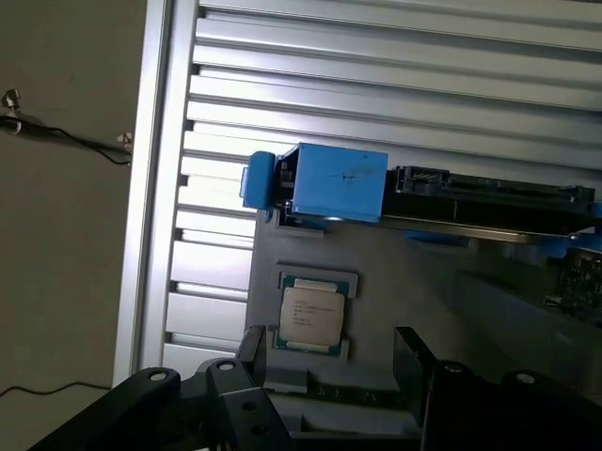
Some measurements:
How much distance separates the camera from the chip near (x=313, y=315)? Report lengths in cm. 25.0 centimetres
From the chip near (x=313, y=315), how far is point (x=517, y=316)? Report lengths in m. 0.123 metres
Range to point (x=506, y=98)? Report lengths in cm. 25.6 centimetres
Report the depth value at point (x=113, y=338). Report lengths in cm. 113.2 centimetres
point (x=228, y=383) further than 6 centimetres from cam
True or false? true
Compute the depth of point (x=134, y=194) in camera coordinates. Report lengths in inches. 10.5 inches
